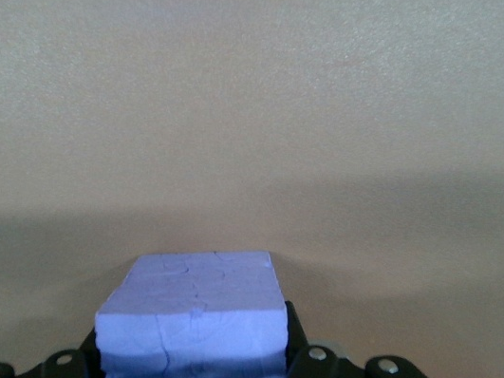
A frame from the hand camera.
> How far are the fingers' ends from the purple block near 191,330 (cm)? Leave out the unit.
5.3
